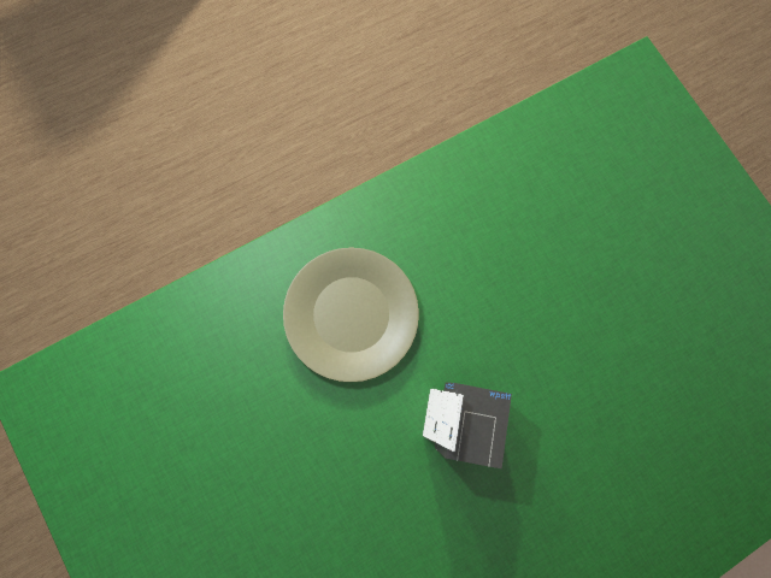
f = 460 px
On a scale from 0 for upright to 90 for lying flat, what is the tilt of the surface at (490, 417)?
90°
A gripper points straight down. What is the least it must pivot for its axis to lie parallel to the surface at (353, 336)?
90°
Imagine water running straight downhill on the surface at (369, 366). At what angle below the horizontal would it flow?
21°
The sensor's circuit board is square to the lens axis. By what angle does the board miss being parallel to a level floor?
11°
